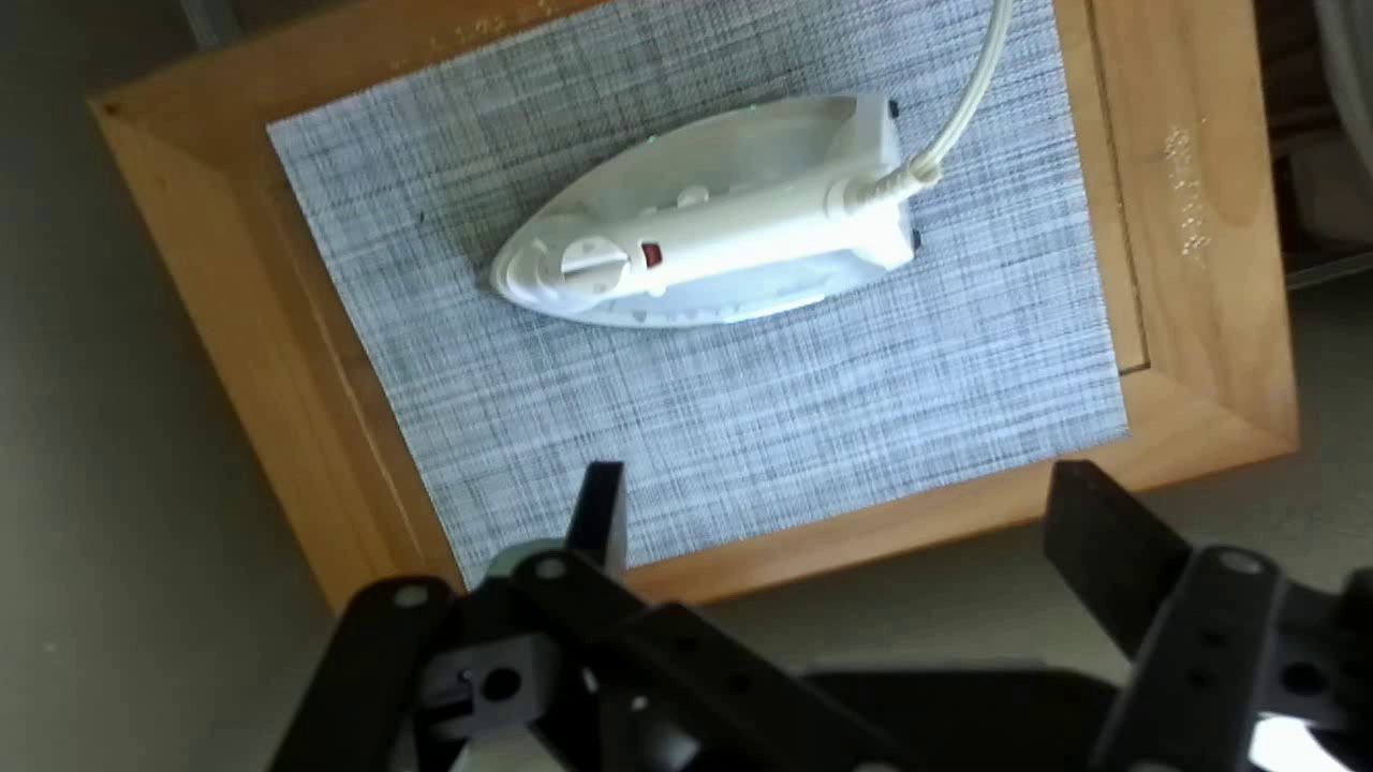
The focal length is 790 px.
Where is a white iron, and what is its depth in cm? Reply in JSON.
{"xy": [736, 221], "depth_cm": 33.6}
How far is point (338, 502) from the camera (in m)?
0.533
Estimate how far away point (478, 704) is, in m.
0.112
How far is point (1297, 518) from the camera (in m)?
0.531
